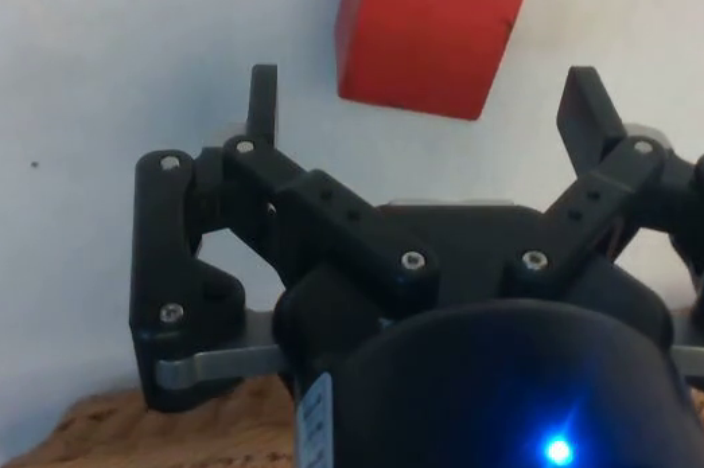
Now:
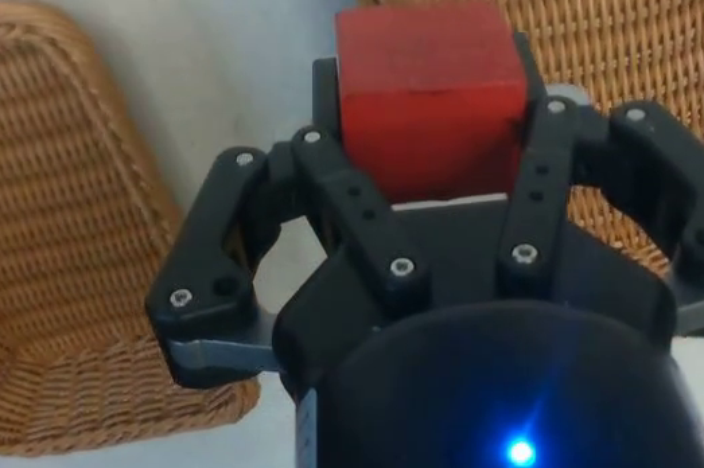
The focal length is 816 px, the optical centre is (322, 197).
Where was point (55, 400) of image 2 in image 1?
out of view
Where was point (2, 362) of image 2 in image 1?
out of view
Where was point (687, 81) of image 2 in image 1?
out of view
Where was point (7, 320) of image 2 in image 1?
out of view
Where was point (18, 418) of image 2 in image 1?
out of view
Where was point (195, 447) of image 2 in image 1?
out of view
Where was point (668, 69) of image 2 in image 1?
out of view
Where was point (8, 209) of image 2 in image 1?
out of view
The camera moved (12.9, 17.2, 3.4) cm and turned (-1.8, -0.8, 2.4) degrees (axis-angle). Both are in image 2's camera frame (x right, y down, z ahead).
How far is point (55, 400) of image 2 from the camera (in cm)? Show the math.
Match in image 1: out of view, so can't triangulate
Depth ~ 54.4 cm
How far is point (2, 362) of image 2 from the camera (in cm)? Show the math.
Match in image 1: out of view, so can't triangulate
Depth ~ 54.2 cm
